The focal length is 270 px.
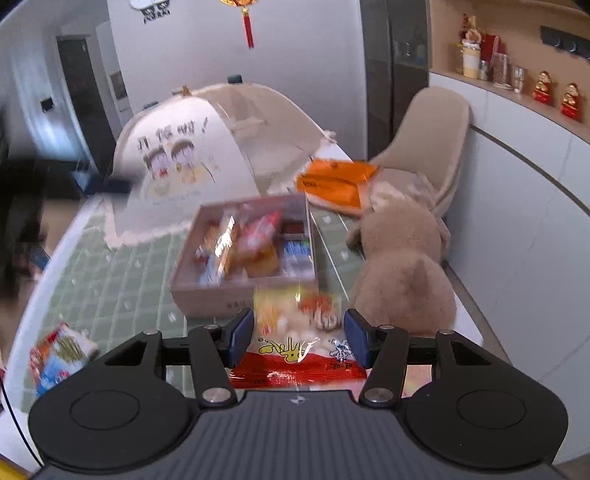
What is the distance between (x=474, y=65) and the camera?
2.762ft

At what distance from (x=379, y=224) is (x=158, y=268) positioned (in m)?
0.394

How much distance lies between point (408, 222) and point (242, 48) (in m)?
1.912

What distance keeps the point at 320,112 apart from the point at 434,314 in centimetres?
210.5

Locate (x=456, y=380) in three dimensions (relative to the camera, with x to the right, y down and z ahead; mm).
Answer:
(41, 34, 57)

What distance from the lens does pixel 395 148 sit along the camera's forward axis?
4.246 feet

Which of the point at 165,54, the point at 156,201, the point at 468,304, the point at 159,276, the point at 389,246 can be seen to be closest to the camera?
the point at 389,246

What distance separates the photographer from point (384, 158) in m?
1.356

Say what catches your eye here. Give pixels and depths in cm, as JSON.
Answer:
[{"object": "plush toy", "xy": [401, 266], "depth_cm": 26.2}, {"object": "green checked table", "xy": [122, 280], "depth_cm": 45.5}, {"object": "cardboard box", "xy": [207, 295], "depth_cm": 34.4}, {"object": "orange packet", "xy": [337, 177], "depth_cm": 49.4}, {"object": "domed fabric food cover", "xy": [177, 158], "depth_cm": 53.4}, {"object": "beige chair", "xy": [431, 129], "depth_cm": 107.2}]

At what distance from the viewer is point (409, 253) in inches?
11.15

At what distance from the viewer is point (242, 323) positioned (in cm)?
11.3

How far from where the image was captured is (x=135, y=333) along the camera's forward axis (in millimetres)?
364

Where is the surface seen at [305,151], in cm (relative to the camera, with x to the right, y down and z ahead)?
(2.1, -27.3, 74.0)

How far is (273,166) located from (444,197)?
2.601 feet

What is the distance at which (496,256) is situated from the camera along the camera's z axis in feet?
3.251

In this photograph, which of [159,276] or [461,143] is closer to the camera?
[159,276]

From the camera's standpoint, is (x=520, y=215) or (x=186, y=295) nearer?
(x=186, y=295)

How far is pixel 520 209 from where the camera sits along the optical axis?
2.583 ft
